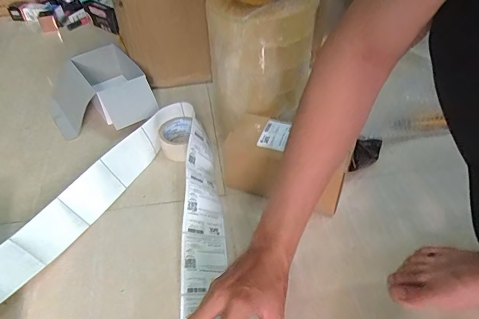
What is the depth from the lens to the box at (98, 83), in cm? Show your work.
Edge pixels: (50, 110), (146, 76)
Real size parallel to the image plane ≈ 24.0 cm
Apparent size = √((146 - 50)² + (110 - 76)²) = 102 px
Focal length ≈ 370 px
Distance = focal length × real size / apparent size = 370 × 24.0 / 102 = 87.1 cm
